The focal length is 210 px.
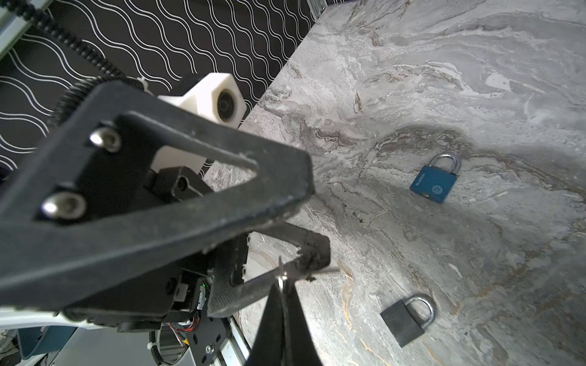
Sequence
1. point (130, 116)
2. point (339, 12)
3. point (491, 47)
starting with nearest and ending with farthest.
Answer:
point (130, 116), point (491, 47), point (339, 12)

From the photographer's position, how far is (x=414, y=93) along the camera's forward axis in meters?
0.34

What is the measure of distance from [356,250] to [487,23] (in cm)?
39.2

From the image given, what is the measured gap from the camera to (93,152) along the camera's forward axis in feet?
0.20

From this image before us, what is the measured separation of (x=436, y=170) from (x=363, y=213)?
103mm

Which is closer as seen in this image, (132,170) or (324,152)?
(132,170)

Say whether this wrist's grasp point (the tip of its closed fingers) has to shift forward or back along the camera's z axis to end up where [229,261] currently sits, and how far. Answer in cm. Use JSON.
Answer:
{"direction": "forward", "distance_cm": 3.6}

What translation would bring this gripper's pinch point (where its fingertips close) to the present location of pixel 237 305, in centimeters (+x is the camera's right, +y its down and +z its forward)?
(-2.5, 1.8, 2.3)

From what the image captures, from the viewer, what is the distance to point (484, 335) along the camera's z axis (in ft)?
0.62

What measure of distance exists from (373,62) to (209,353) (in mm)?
560

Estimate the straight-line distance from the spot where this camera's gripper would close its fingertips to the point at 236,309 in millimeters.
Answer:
42

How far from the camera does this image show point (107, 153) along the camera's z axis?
64mm

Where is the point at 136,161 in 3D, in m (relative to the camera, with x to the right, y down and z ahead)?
(-0.051, -0.005, 0.071)

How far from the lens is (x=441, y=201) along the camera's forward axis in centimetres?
24.4

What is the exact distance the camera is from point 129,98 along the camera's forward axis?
2.72 inches

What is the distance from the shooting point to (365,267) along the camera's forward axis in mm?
263

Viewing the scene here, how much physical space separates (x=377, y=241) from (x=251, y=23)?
0.59 metres

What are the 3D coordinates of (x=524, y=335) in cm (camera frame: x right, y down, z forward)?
(21.1, 12.8, 17.9)

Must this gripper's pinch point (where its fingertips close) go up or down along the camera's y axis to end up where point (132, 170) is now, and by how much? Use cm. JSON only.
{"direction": "up", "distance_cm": 5.3}

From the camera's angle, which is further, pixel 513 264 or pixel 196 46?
pixel 196 46

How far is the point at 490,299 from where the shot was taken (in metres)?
0.20

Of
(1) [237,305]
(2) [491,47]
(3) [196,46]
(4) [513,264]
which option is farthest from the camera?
(3) [196,46]

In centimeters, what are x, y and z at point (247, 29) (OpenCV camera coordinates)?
(-9.5, -38.0, 55.9)

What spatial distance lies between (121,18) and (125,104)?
49.8 centimetres

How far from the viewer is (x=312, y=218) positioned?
0.33 m

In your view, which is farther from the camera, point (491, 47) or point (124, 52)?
point (124, 52)

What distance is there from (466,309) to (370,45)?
1.493ft
